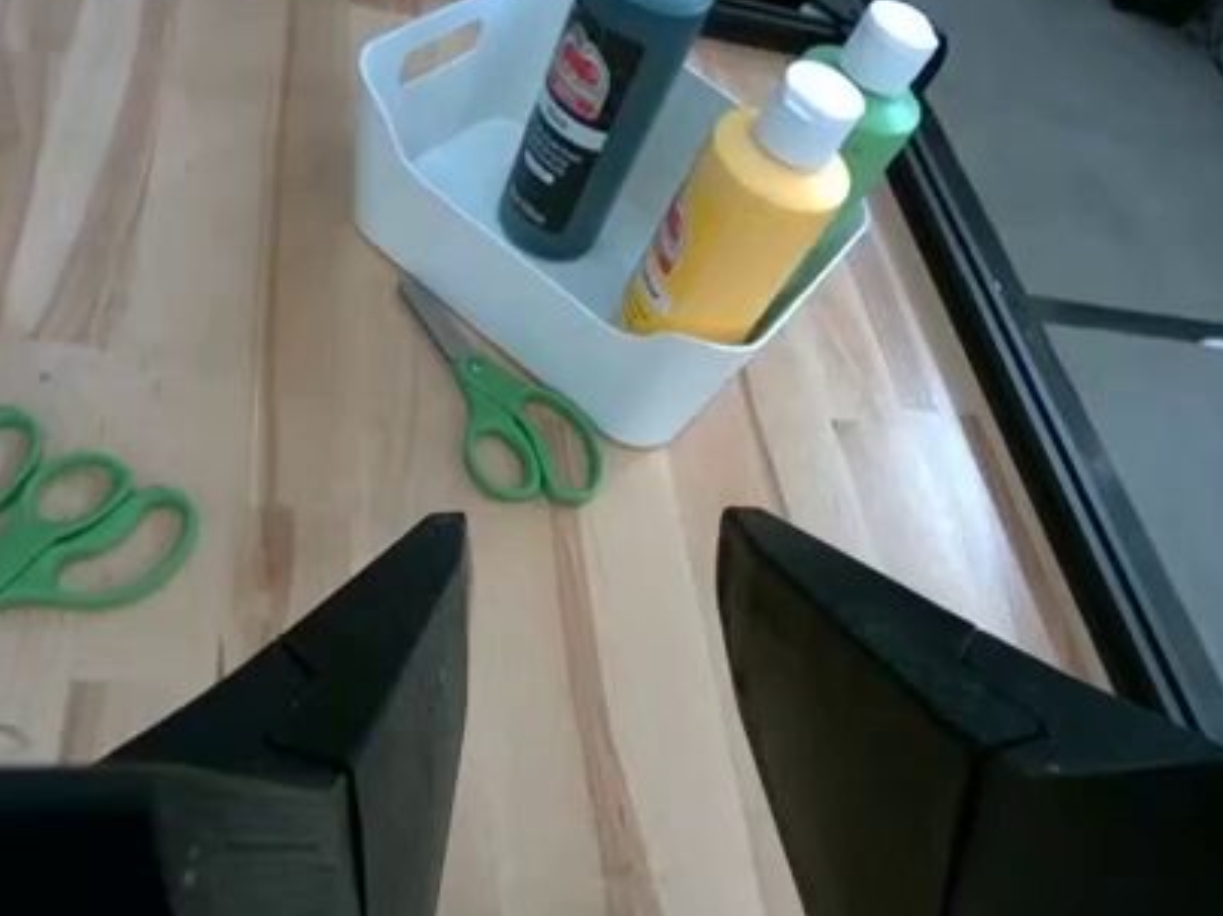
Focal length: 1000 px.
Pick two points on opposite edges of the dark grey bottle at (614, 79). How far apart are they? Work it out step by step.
Actual size ≈ 4.4 cm
Opposite edges: (557, 53), (659, 100)
Size in pixels = √((659 − 557)² + (100 − 53)²) = 112 px
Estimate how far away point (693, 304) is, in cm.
35.1
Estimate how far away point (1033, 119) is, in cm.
250.9
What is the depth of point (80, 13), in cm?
47.5
